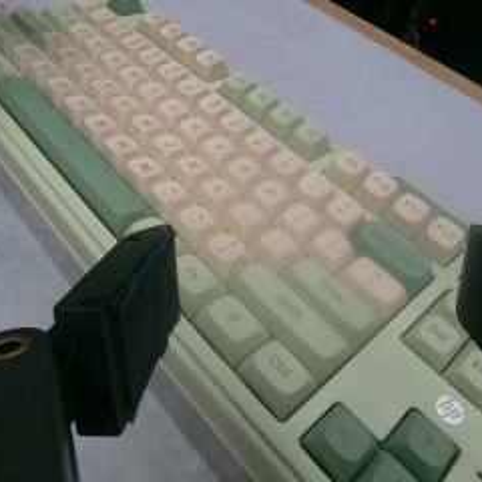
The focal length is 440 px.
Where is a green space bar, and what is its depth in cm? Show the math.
Pixel: (99, 185)
Edges: (56, 167), (85, 139)
Size in the image = sqrt((85 - 56)**2 + (167 - 139)**2) = 40 px
Physical size ~ 1.8 cm
Depth = focal length * physical size / size in the image = 440 * 1.8 / 40 = 19.8 cm
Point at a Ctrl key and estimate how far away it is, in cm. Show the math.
Pixel: (274, 376)
Edges: (254, 353), (299, 402)
Size in the image = sqrt((299 - 254)**2 + (402 - 353)**2) = 67 px
Physical size ~ 2.1 cm
Depth = focal length * physical size / size in the image = 440 * 2.1 / 67 = 13.8 cm
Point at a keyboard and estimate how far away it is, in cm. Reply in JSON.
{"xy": [330, 370], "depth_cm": 15.0}
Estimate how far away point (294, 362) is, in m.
0.146
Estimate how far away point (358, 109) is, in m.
0.345
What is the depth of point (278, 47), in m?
0.392
